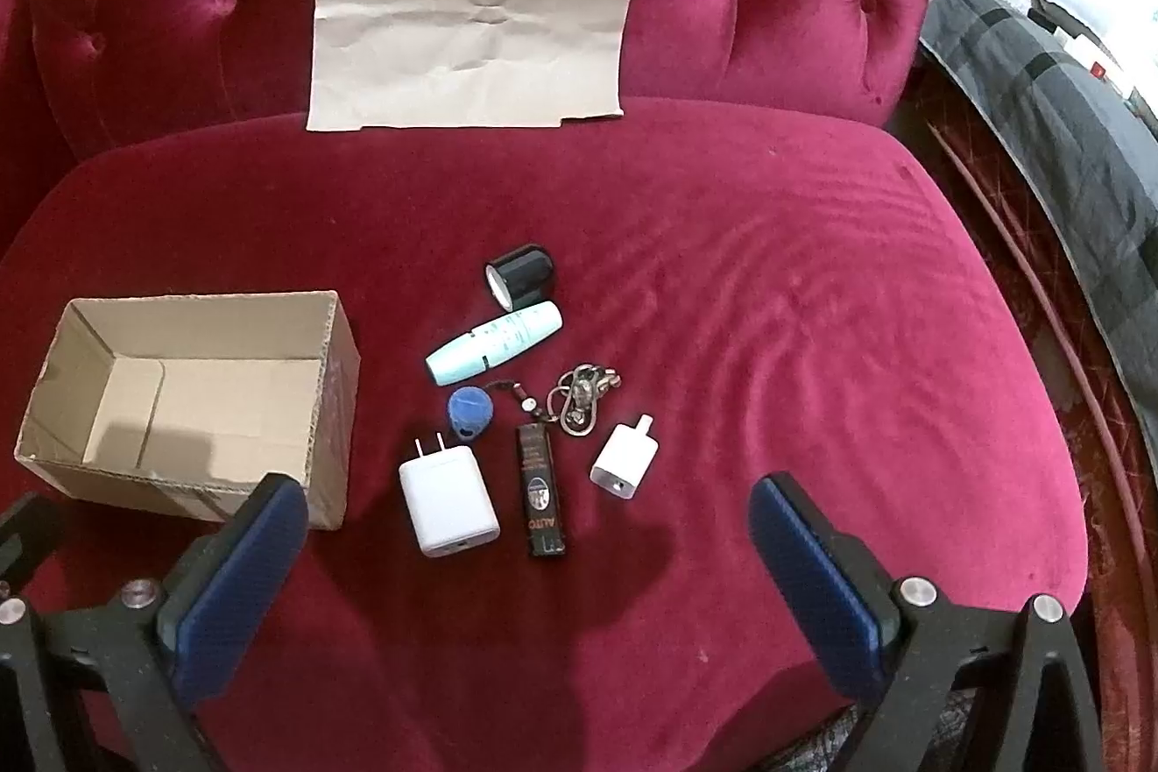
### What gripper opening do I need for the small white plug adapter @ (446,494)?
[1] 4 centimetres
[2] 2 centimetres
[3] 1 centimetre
[1]

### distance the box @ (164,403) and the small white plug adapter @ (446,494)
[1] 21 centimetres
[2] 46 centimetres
[1]

